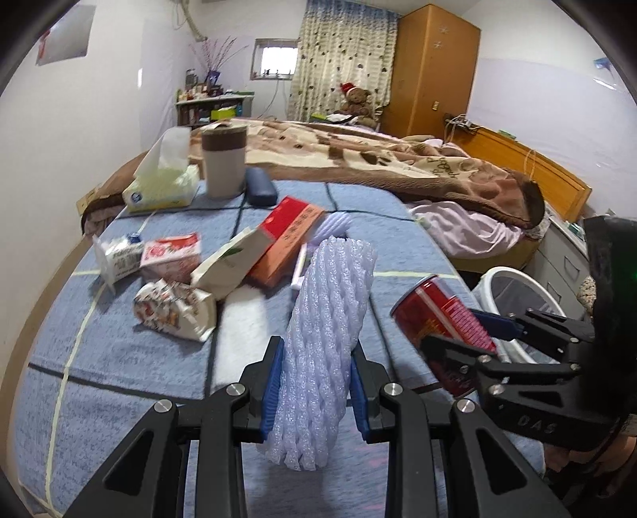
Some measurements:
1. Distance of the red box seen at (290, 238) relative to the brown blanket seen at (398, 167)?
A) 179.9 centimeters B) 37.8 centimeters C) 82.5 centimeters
C) 82.5 centimeters
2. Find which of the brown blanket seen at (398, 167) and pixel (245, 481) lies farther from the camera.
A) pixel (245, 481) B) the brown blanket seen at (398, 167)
B) the brown blanket seen at (398, 167)
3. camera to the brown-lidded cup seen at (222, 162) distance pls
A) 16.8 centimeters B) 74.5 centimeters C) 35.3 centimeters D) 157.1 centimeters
C) 35.3 centimeters
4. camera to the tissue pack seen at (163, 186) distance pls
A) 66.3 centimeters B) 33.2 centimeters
B) 33.2 centimeters
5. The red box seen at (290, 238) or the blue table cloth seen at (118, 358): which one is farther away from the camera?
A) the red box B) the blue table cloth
A) the red box
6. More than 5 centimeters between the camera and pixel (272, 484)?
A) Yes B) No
A) Yes
